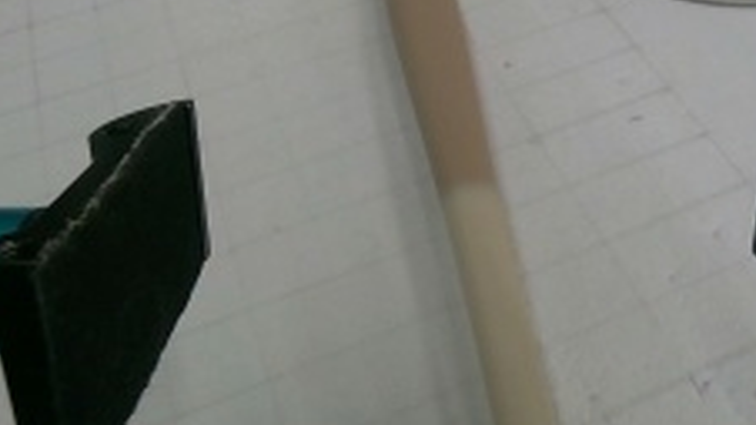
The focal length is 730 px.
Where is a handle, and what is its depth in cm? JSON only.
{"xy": [443, 71], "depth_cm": 21.8}
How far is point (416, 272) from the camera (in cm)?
19.4
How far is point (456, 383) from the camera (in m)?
0.17
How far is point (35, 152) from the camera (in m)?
0.23
